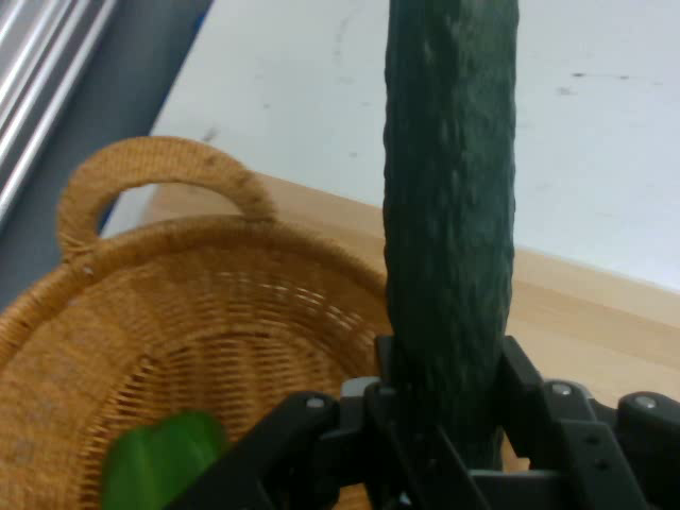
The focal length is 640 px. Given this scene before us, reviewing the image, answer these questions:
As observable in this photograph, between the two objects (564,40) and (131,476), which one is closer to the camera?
(131,476)

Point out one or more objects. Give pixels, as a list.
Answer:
- cucumber (451,211)

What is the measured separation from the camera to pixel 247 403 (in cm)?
36.2

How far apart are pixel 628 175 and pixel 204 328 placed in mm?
303

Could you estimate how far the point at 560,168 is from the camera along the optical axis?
0.452 metres

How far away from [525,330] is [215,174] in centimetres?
20.9

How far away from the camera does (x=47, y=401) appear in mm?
344

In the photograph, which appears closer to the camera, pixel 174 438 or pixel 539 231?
pixel 174 438

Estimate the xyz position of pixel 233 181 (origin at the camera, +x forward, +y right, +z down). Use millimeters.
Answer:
(316, -53, -36)

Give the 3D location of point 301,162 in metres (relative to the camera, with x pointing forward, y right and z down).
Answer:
(0.450, -0.028, -0.065)

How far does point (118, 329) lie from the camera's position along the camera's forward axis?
0.357 metres

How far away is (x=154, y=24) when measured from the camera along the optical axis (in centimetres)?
53.2

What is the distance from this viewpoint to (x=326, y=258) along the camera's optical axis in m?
0.337

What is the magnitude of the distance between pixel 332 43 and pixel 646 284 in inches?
10.88

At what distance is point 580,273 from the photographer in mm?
406

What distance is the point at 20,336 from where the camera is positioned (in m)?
0.327

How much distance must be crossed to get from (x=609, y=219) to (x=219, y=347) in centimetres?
27.0
